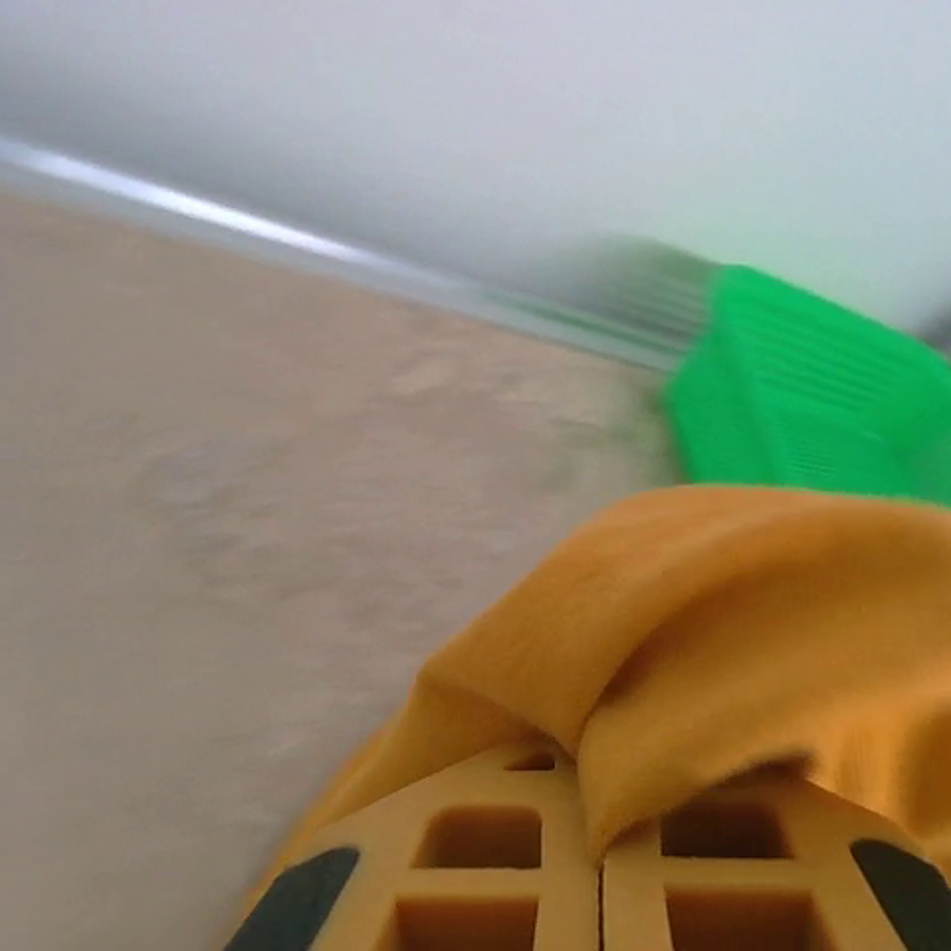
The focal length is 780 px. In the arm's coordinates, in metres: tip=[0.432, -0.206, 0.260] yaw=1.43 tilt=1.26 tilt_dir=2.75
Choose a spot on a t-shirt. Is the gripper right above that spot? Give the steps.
T-shirt: pixel (856, 652)
Going straight down, the gripper lands at: (597, 752)
Offset right in the picture ≈ 0.002 m
Offset up in the picture ≈ -0.002 m
Picture right, in the arm's axes = (cos(yaw), sin(yaw)) = (cos(1.43), sin(1.43)) = (0.140, 0.990)
Picture up, in the arm's axes = (-sin(yaw), cos(yaw)) = (-0.990, 0.140)
Move = offset right × picture right + offset up × picture up = 0.002 × (0.140, 0.990) + (-0.002) × (-0.990, 0.140) = (0.002, 0.002) m
New position = tip + move = (0.432, -0.206) + (0.002, 0.002) = (0.434, -0.204) m
Distance to move = √(0.002² + 0.002²) = 0.003 m
Lined up (within 0.02 m)? 0.003 < 0.02, so yes
